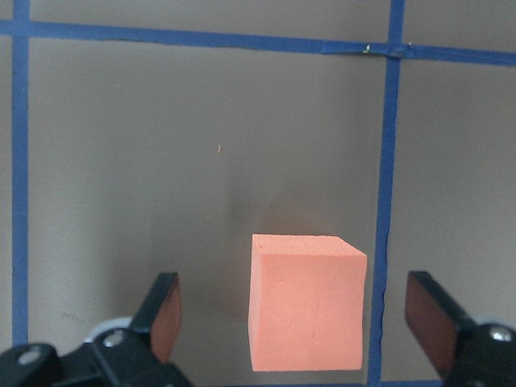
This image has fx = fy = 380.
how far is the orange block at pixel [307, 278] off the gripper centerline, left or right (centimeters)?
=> I'd say 1.0 centimeters to the right.
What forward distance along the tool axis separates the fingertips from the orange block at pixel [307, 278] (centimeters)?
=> Approx. 3.8 centimeters.
